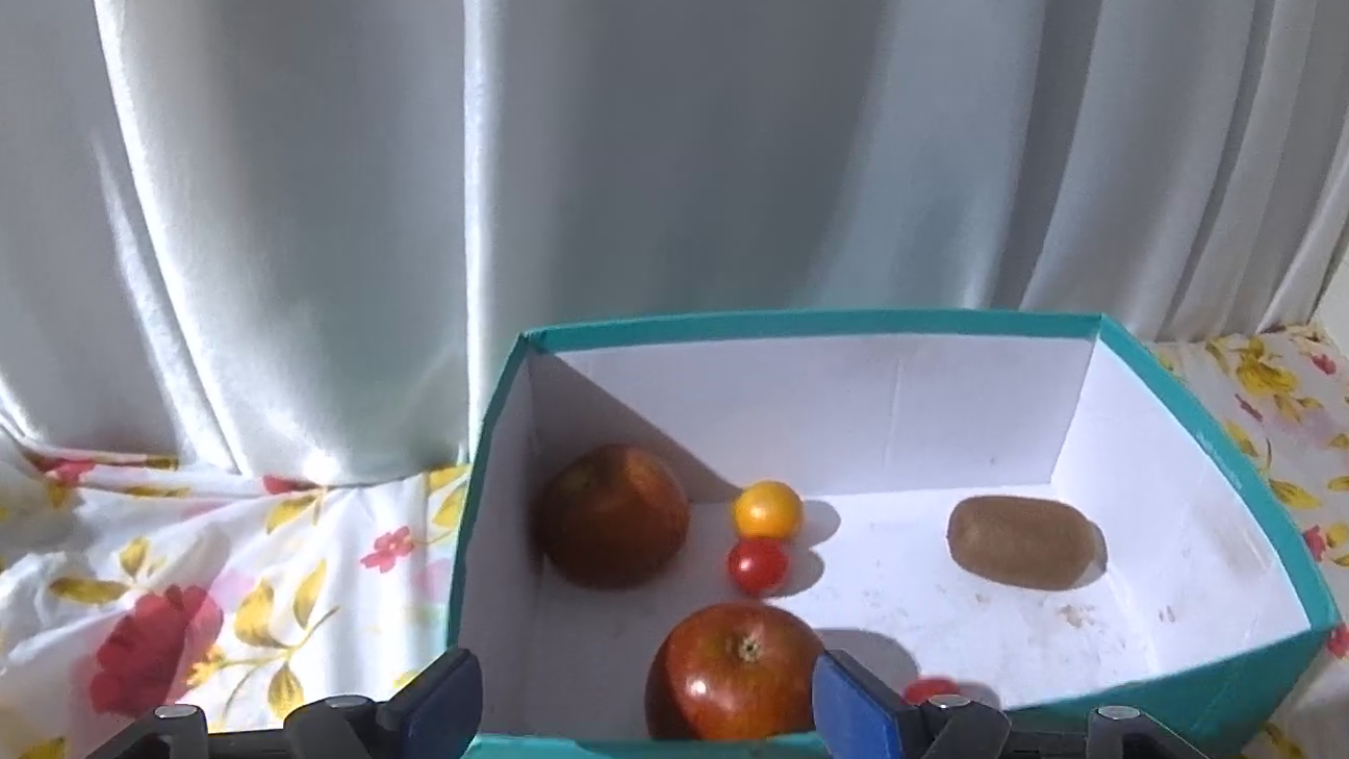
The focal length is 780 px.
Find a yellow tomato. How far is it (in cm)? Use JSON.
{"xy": [769, 507], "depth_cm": 36.1}
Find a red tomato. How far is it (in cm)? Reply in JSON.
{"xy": [756, 564], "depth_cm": 33.9}
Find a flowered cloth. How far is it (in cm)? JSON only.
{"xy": [121, 622], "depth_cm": 32.4}
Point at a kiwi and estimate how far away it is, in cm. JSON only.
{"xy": [1020, 540], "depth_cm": 33.2}
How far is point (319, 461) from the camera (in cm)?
41.3
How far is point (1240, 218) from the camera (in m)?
0.431
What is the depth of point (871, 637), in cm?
32.8
